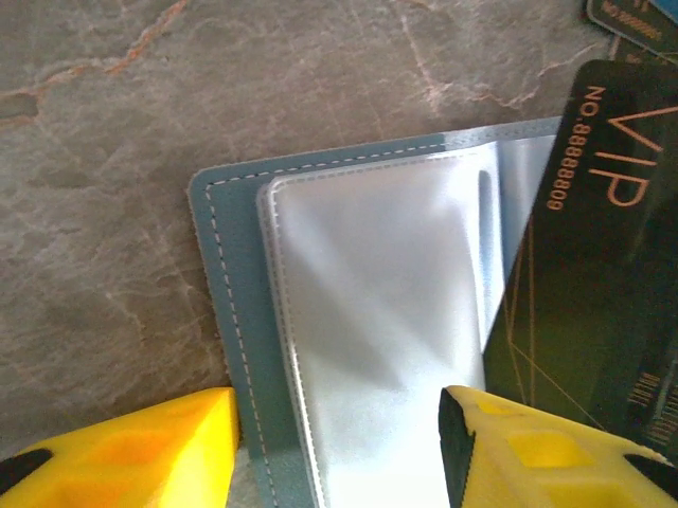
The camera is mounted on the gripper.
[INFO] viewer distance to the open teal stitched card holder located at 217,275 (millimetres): 86
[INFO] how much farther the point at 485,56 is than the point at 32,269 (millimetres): 28
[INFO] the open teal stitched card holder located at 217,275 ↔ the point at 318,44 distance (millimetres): 54
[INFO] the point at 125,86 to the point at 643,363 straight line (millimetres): 125
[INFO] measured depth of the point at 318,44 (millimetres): 90
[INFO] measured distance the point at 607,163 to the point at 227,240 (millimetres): 79
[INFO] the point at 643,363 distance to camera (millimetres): 94
